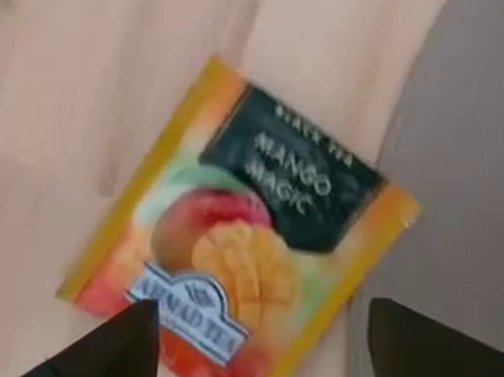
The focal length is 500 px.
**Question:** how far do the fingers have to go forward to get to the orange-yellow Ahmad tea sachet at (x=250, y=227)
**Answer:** Still 26 mm.

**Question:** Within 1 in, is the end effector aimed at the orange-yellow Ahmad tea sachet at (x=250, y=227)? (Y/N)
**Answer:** Y

